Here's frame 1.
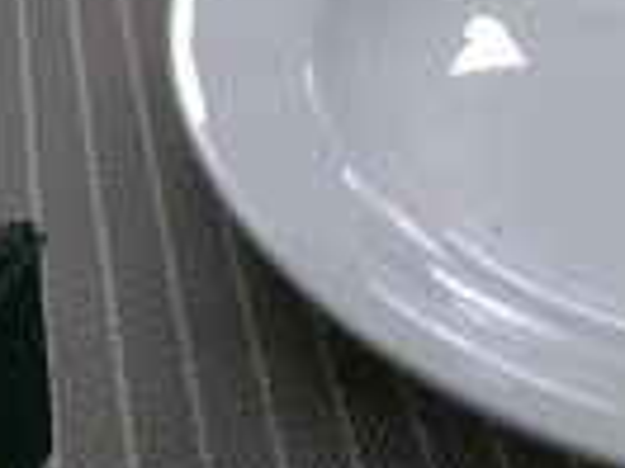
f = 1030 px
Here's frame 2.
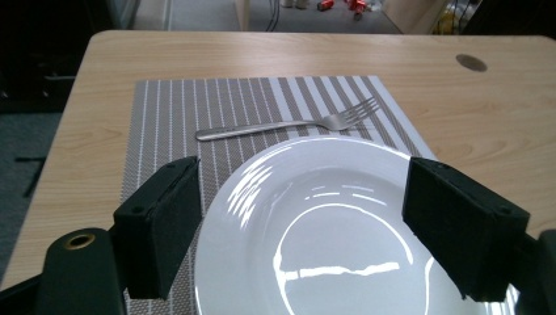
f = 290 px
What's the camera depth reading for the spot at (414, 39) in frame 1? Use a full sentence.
Measured from the camera, the spot at (414, 39) in frame 1 is 237 mm away.
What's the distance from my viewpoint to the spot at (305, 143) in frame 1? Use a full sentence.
The estimated depth of the spot at (305, 143) in frame 1 from the camera is 186 mm.
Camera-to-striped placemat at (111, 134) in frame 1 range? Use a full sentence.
The striped placemat at (111, 134) in frame 1 appears at a camera distance of 231 mm.
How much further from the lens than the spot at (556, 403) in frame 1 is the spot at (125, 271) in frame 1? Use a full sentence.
The depth gap between the spot at (556, 403) in frame 1 and the farther spot at (125, 271) in frame 1 is 59 mm.
